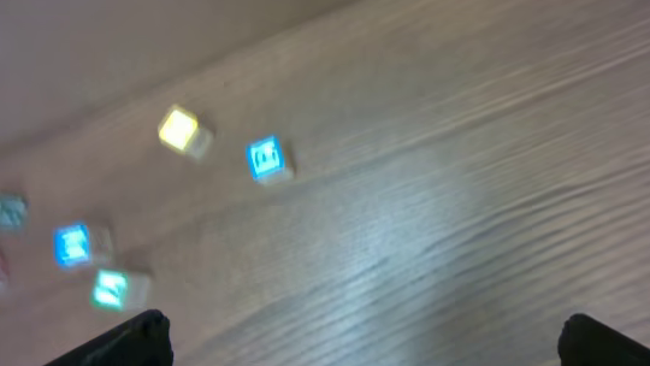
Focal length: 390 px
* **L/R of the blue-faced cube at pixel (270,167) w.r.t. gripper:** Left.
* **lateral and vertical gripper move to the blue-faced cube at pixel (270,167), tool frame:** 3.6 inches to the left / 2.1 inches down.
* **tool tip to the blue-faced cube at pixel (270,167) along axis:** 9.6 inches.
